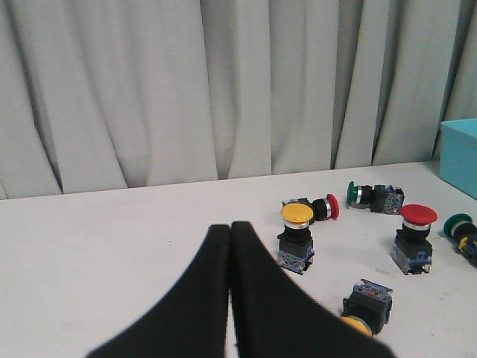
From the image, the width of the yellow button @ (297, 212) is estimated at 37 mm.
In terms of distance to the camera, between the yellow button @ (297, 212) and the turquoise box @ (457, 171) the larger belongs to the turquoise box.
